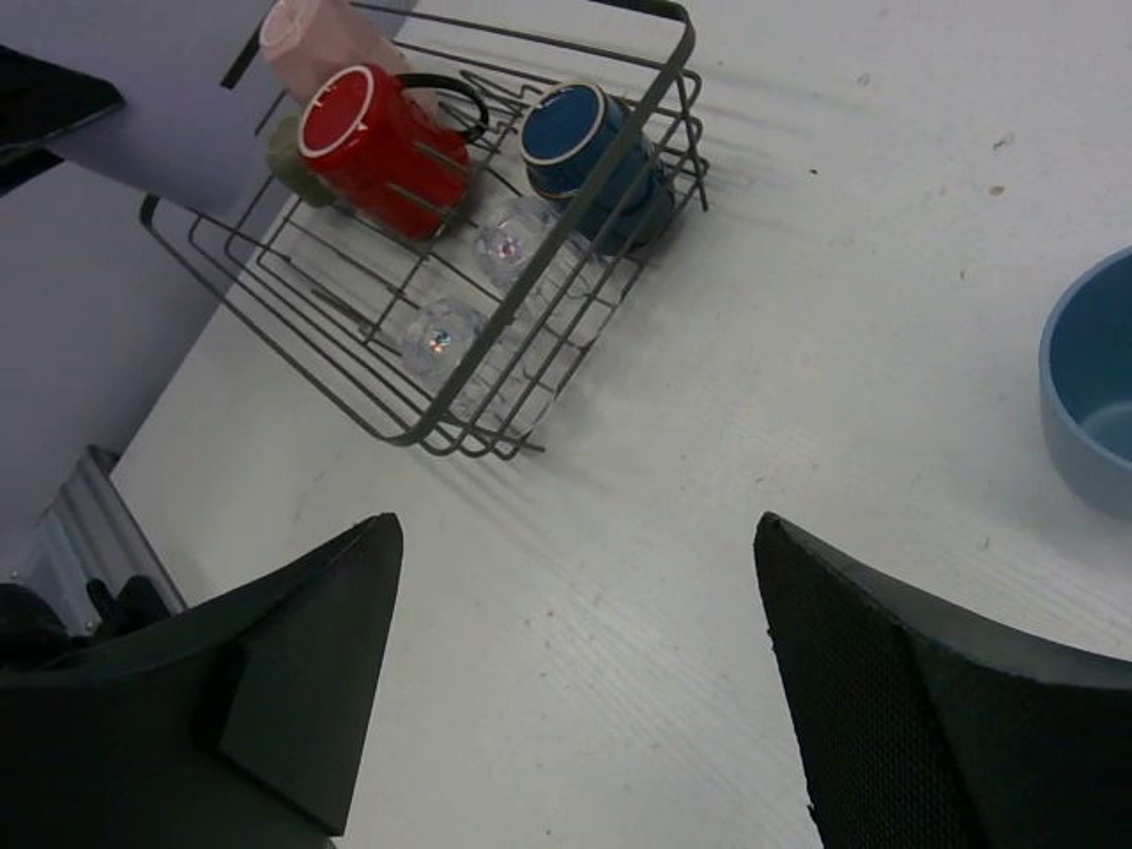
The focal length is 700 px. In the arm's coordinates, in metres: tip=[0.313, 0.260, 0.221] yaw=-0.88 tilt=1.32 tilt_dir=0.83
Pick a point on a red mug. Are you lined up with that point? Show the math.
Red mug: at (372, 142)
Going straight down, the gripper lands at: (797, 632)
Offset right in the picture ≈ -0.201 m
Offset up in the picture ≈ 0.300 m
Picture right, in the arm's axes = (cos(yaw), sin(yaw)) = (cos(-0.88), sin(-0.88)) = (0.637, -0.771)
Picture up, in the arm's axes = (-sin(yaw), cos(yaw)) = (0.771, 0.637)
Move = offset right × picture right + offset up × picture up = -0.201 × (0.637, -0.771) + 0.300 × (0.771, 0.637) = (0.103, 0.346) m
Goal = tip + move = (0.313, 0.260) + (0.103, 0.346) = (0.416, 0.606) m
Length of the move = √(0.103² + 0.346²) = 0.361 m
Lined up (within 0.02 m)? 0.361 ≥ 0.02, so no
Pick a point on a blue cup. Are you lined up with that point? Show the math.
Blue cup: at (1086, 340)
Going straight down, the gripper lands at: (797, 632)
Offset right in the picture ≈ 0.125 m
Offset up in the picture ≈ 0.082 m
Picture right, in the arm's axes = (cos(yaw), sin(yaw)) = (cos(-0.88), sin(-0.88)) = (0.637, -0.771)
Picture up, in the arm's axes = (-sin(yaw), cos(yaw)) = (0.771, 0.637)
Move = offset right × picture right + offset up × picture up = 0.125 × (0.637, -0.771) + 0.082 × (0.771, 0.637) = (0.143, -0.044) m
Goal = tip + move = (0.313, 0.260) + (0.143, -0.044) = (0.456, 0.216) m
Length of the move = √(0.143² + (-0.044)²) = 0.150 m
Lined up (within 0.02 m)? 0.150 ≥ 0.02, so no
